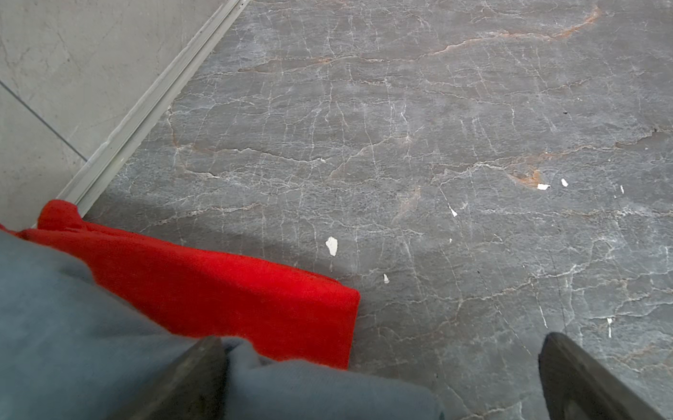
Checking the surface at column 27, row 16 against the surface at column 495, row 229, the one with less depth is the surface at column 495, row 229.
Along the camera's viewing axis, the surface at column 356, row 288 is 6 inches out.
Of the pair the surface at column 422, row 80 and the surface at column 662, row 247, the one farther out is the surface at column 422, row 80.
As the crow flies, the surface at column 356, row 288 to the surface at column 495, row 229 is 3 inches.
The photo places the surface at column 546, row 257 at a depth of 6 inches.
